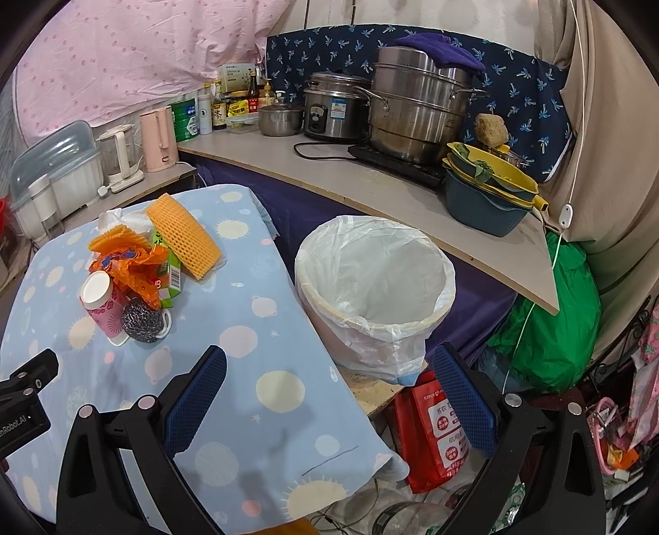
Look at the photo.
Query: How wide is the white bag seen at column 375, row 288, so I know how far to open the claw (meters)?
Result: Approximately 0.214 m.
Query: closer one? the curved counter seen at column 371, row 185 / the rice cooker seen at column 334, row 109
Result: The curved counter is in front.
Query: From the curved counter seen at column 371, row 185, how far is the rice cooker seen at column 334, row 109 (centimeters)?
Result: approx 38.1 cm
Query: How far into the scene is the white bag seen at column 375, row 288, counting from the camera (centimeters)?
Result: That's 54.0 cm.
